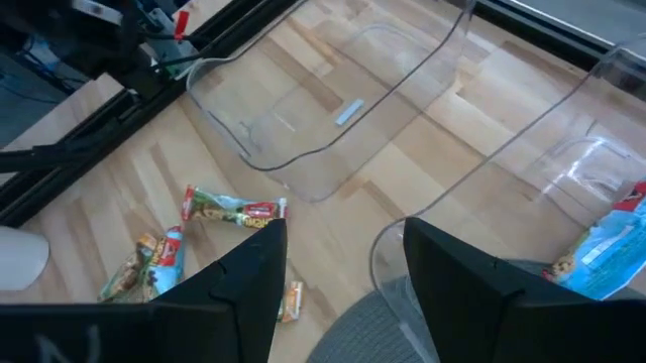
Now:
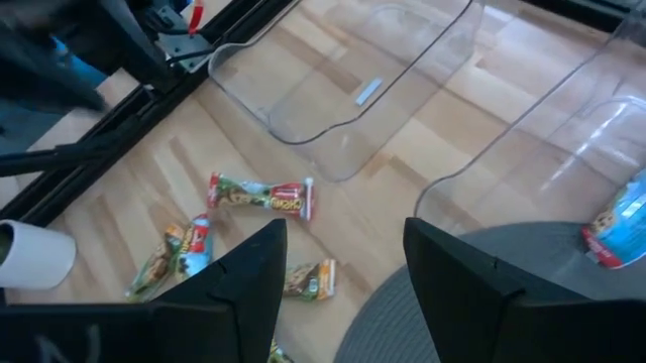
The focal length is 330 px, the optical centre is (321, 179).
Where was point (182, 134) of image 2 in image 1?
[163, 141]
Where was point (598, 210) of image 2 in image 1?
[561, 252]
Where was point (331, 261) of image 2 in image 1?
[298, 284]
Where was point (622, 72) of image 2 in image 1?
[596, 111]
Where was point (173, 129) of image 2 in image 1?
[154, 135]
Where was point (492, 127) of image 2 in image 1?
[467, 158]
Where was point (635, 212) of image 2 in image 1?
[594, 259]
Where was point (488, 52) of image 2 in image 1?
[469, 81]
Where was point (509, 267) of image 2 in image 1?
on the gripper
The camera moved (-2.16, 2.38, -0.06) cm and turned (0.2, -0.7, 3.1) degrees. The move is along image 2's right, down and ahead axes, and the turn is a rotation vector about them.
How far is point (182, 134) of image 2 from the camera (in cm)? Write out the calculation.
Match in image 1: (163, 141)
Lens distortion: small
Corrected for the turn = (163, 141) rotated by (-0.2, 0.7, -3.1) degrees = (166, 151)
Parallax in y = 151 - 134 = 17 px
Pixels from centre = 151 - 179 = -28 px
Depth = (focal length * move down - pixels from centre * move ahead) / parallax = (330 * 2.38 - (-28) * (-0.06)) / 17 = (785.4 - 1.68) / 17 = 783.72 / 17 = 46.1 cm
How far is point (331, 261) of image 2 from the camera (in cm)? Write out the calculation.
Match in image 1: (298, 284)
Lens distortion: small
Corrected for the turn = (298, 284) rotated by (-0.2, 0.7, -3.1) degrees = (308, 286)
Parallax in y = 286 - 261 = 25 px
Pixels from centre = 286 - 179 = 107 px
Depth = (focal length * move down - pixels from centre * move ahead) / parallax = (330 * 2.38 - 107 * (-0.06)) / 25 = (785.4 - (-6.42)) / 25 = 791.82 / 25 = 31.7 cm
